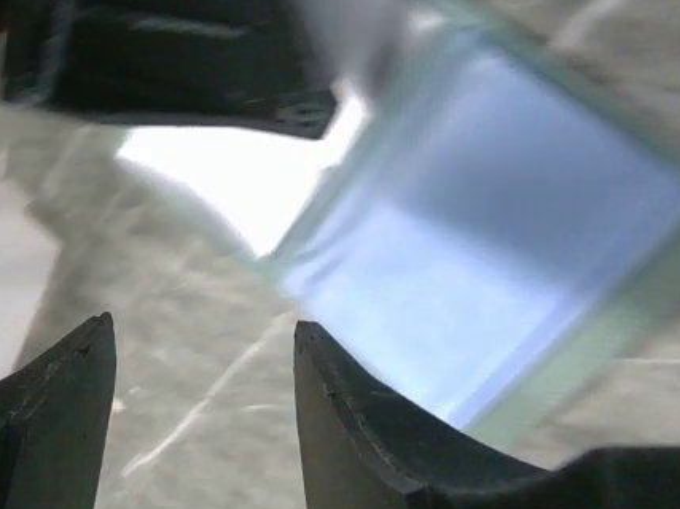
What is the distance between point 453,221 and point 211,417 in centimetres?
12.0

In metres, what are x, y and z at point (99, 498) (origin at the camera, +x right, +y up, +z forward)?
(-0.107, -0.110, 0.296)

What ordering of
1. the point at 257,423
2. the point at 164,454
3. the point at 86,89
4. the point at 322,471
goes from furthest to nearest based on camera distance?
the point at 164,454, the point at 257,423, the point at 86,89, the point at 322,471

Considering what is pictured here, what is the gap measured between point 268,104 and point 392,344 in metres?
0.09

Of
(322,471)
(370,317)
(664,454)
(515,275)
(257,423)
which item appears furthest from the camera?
(257,423)

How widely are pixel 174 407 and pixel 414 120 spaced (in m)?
0.14

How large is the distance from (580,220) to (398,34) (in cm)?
6.9

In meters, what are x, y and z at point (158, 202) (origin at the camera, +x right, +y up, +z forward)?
(-0.066, 0.019, 0.243)

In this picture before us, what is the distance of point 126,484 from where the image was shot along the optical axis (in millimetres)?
286

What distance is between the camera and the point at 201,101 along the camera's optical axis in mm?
159

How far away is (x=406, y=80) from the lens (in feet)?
0.65

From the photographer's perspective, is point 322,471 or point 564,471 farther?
point 322,471

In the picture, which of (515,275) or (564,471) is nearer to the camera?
(564,471)

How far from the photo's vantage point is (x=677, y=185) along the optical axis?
0.589 feet

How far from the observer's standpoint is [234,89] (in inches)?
6.34

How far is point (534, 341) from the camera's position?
0.20m

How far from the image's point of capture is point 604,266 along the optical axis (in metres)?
0.19

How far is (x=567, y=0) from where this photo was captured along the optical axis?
0.585 ft

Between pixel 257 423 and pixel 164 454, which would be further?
pixel 164 454

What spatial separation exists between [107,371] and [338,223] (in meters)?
0.10

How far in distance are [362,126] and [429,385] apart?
0.267 feet

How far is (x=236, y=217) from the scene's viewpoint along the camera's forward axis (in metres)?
0.23

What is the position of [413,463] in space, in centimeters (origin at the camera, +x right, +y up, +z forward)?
(0.7, -2.2, 7.5)
